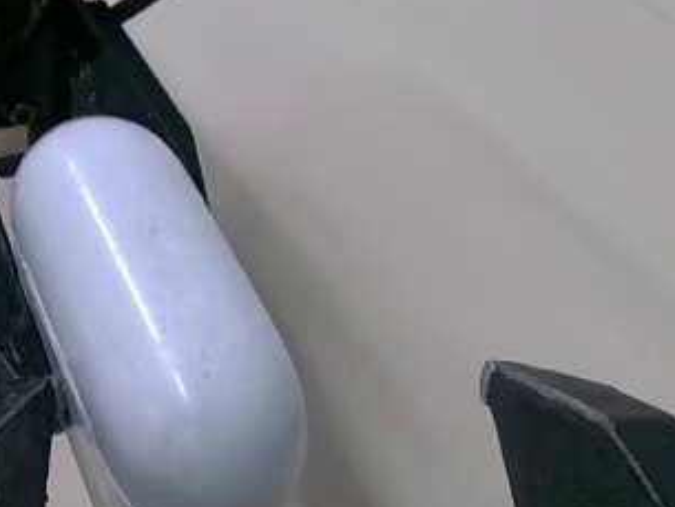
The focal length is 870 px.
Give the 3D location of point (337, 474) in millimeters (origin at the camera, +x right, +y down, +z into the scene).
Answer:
(0, 55, 213)

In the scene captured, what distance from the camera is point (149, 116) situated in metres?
0.14

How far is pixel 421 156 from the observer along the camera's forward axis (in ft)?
0.94

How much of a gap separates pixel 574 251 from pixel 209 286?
18.4 centimetres

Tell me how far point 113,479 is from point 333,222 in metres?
0.19

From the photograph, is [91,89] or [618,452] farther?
[91,89]

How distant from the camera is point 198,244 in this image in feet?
0.32

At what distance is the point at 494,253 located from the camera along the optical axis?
25.8cm

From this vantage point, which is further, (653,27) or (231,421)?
(653,27)

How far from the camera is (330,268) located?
0.26m

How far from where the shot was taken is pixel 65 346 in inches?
3.63

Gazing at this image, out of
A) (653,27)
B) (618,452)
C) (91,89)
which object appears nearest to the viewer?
(618,452)

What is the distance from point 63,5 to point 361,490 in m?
0.13

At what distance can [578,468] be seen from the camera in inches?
3.31

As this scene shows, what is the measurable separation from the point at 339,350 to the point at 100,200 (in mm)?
145

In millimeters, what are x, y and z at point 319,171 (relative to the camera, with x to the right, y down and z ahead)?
(-6, -26, 282)

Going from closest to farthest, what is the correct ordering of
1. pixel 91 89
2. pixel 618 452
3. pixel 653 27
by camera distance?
pixel 618 452
pixel 91 89
pixel 653 27

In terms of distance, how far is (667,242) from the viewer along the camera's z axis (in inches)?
10.16

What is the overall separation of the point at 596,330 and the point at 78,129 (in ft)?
0.55

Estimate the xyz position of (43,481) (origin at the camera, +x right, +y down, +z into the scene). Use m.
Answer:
(-0.029, 0.022, 0.080)

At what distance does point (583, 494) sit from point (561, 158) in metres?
0.21

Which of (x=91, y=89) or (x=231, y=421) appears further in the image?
(x=91, y=89)

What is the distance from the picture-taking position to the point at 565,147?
0.28 m
